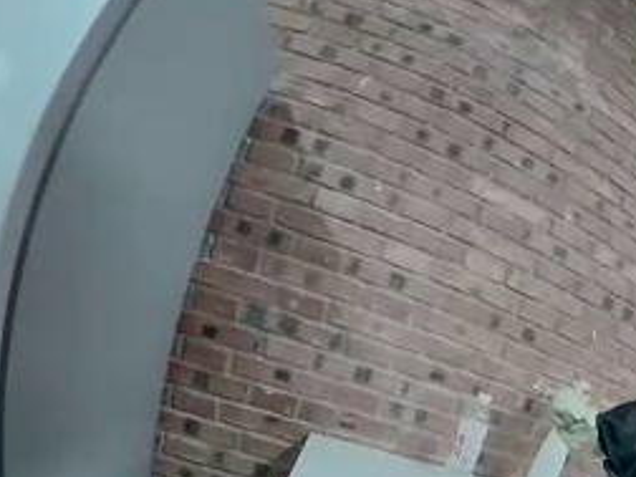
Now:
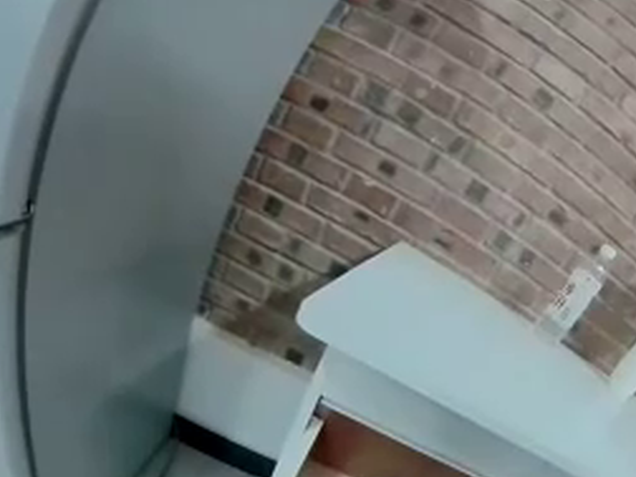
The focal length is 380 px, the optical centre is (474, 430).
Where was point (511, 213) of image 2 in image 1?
[396, 384]
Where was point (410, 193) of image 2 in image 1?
[306, 391]
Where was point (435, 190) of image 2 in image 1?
[327, 383]
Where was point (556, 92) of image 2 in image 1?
[406, 271]
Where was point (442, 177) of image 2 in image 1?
[331, 371]
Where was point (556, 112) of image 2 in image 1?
[410, 288]
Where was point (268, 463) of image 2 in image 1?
out of view
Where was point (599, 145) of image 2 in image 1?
[454, 304]
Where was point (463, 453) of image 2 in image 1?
out of view
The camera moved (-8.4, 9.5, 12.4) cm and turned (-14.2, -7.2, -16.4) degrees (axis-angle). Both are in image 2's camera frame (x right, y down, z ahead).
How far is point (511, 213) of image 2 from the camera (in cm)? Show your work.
Match in image 1: (396, 384)
Lens distortion: too large to triangulate
Depth by eye ≈ 73.2 cm
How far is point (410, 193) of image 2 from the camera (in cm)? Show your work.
Match in image 1: (306, 391)
Lens distortion: too large to triangulate
Depth by eye ≈ 69.3 cm
